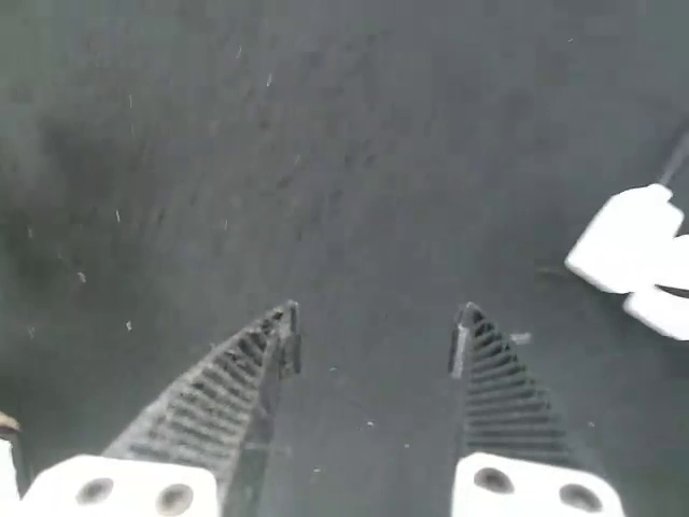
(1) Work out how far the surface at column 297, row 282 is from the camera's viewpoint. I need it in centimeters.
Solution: Close to 27.4 cm.
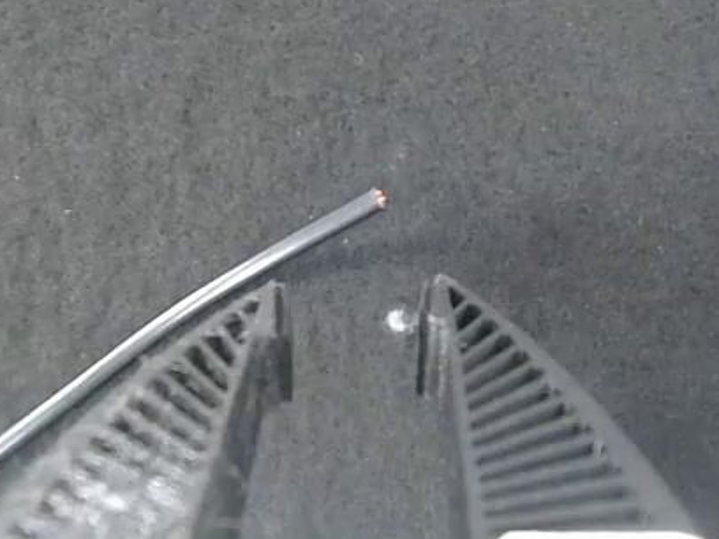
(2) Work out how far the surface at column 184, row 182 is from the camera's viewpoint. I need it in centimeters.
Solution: Close to 19.5 cm.
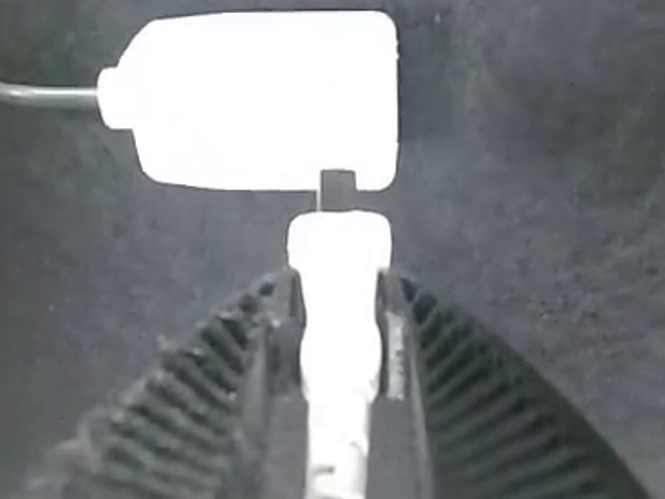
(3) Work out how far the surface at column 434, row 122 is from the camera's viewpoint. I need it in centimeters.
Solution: Close to 16.5 cm.
